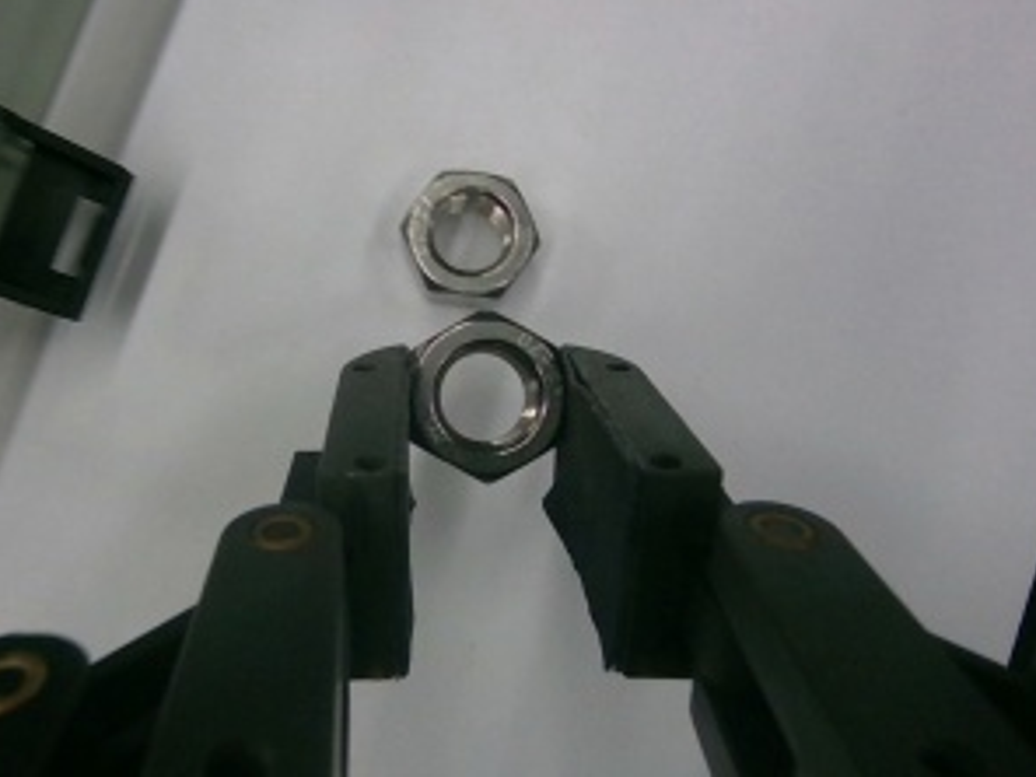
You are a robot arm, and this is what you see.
Prompt: How wide does the small metal nut near column 463, row 194 measure? Answer in a sentence.
Response: The real width of the small metal nut near column 463, row 194 is roughly 2.2 cm.

